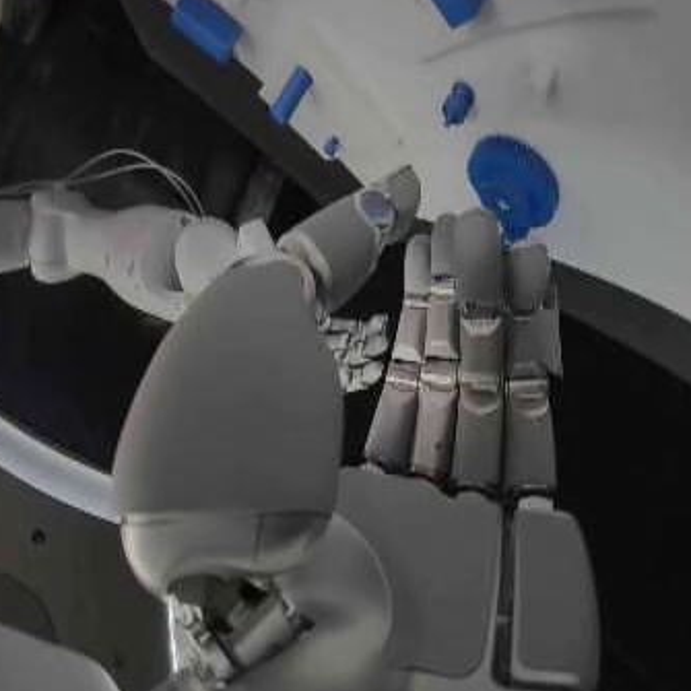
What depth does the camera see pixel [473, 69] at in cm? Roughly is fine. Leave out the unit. 10
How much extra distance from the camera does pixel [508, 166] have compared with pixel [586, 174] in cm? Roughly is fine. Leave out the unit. 3
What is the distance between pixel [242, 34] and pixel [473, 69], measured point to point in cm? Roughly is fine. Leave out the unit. 21
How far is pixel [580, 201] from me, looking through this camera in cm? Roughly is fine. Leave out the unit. 12
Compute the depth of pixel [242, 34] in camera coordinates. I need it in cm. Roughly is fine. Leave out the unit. 18
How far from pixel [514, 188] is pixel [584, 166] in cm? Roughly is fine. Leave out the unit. 4
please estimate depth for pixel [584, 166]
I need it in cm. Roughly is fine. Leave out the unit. 10
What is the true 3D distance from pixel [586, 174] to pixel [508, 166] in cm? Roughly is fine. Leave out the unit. 5
